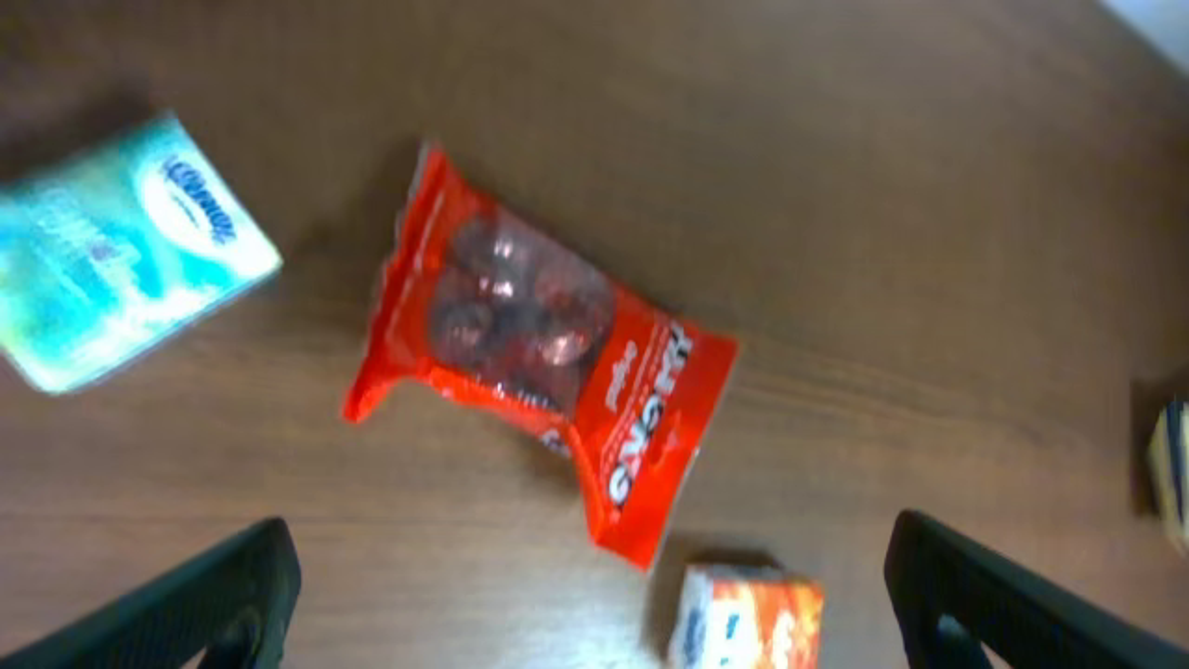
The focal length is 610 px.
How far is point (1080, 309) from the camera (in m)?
0.503
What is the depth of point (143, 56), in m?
0.208
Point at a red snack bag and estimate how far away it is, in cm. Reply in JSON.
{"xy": [506, 324], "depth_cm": 22.8}
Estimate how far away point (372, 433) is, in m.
0.235
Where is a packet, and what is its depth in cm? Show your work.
Position in the image: (134, 244)
Endpoints: (57, 167), (162, 338)
Span in pixels = sqrt((162 - 57)^2 + (338 - 167)^2) = 201 px
Actual span: about 5.7 cm
Distance = focal length * actual span / span in pixels = 610 * 5.7 / 201 = 17.3 cm
